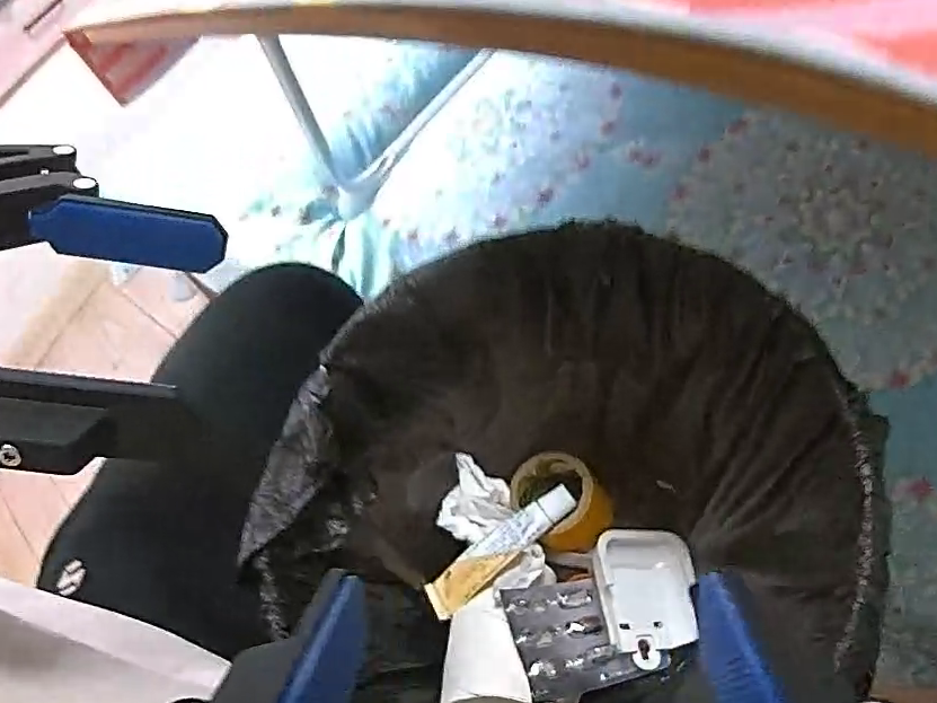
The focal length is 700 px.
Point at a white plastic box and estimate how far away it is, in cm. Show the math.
Location: (643, 586)
Endpoints: (632, 530), (663, 651)
Apparent size = √((663 − 632)² + (651 − 530)²) = 125 px
Actual size ≈ 6.6 cm
Depth = focal length × actual size ÷ apparent size = 700 × 6.6 ÷ 125 = 37.0 cm
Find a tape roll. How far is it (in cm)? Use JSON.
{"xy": [595, 516], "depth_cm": 35.8}
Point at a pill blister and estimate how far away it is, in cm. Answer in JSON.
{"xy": [564, 636], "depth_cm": 33.0}
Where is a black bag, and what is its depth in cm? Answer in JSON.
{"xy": [660, 360], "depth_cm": 30.6}
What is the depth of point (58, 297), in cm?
131.9
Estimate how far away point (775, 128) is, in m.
0.456
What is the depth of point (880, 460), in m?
0.205
